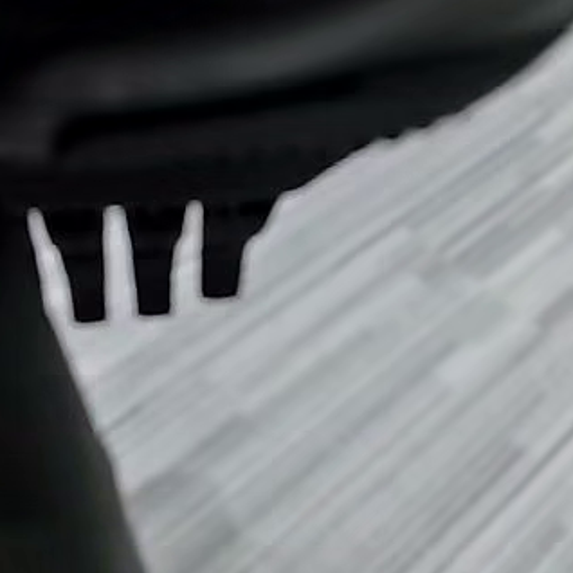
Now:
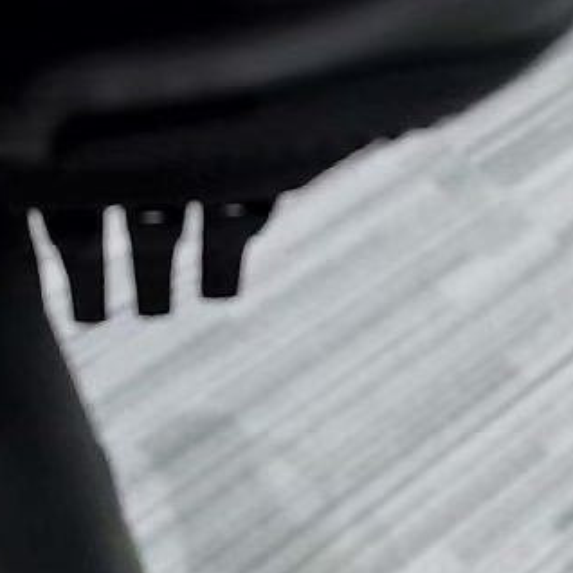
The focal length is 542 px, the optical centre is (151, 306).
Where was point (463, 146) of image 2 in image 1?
[439, 242]
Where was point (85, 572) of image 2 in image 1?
on the gripper
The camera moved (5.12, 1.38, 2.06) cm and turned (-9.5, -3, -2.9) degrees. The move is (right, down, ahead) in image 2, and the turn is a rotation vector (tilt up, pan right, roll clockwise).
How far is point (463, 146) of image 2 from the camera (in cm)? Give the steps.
In image 1: (439, 242)
Lens distortion: small
With the camera's turn undone = (439, 242) rotated by (9.5, 3, 2.9) degrees = (492, 161)
Shift in x = 492 - 463 = 29 px
Pixels from centre = 492 - 151 = 341 px
Depth = (focal length · move right - pixels from centre · move ahead) / shift = (542 · 5.12 - 341 · 2.06) / 29 = (2775.04 - 702.46) / 29 = 2072.58 / 29 = 71.5 cm
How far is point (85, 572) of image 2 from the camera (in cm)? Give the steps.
In image 1: it moves with the camera, so can't triangulate
Depth by eye ≈ 9.7 cm
